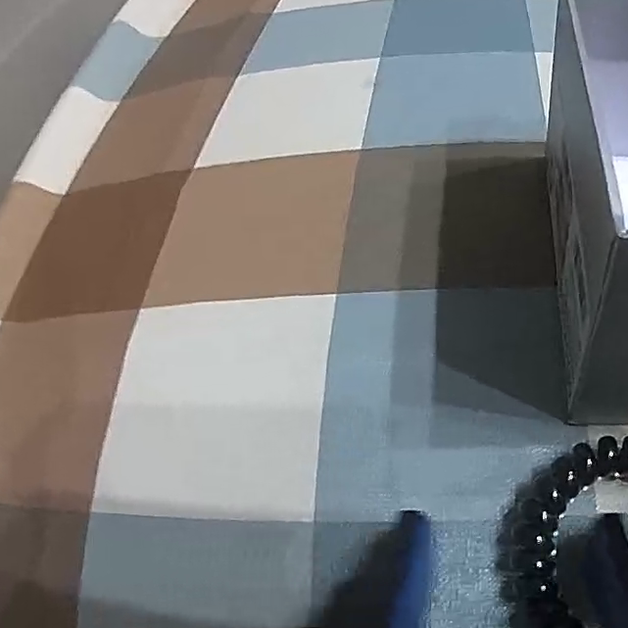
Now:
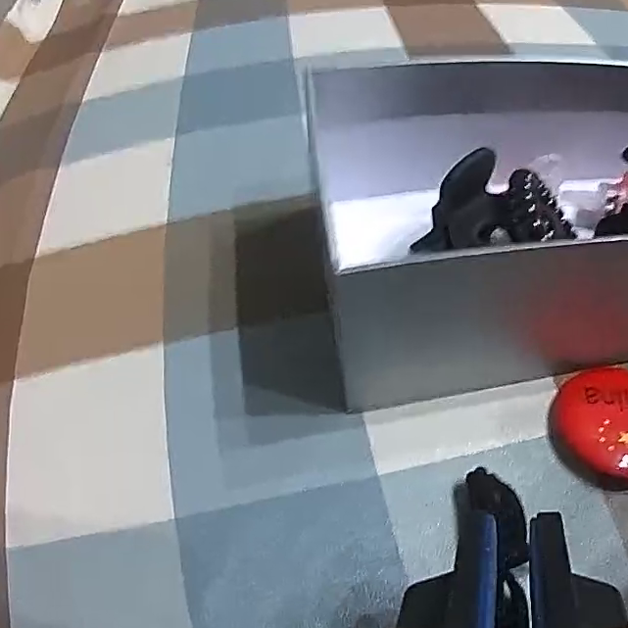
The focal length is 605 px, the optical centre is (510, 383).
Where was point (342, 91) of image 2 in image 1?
[613, 17]
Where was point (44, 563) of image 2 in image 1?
[134, 539]
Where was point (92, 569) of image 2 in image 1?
[193, 563]
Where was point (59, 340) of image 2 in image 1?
[206, 269]
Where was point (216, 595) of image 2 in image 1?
out of view
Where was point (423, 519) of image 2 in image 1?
out of view
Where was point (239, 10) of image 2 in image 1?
out of view
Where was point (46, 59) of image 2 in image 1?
out of view
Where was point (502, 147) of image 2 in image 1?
out of view
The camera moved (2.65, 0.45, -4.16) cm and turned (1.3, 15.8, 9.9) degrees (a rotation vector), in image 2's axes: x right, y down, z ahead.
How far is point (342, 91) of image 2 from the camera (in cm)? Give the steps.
In image 1: (613, 17)
Lens distortion: too large to triangulate
Depth by eye ≈ 18.2 cm
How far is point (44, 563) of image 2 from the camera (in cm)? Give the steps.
In image 1: (134, 539)
Lens distortion: too large to triangulate
Depth by eye ≈ 13.4 cm
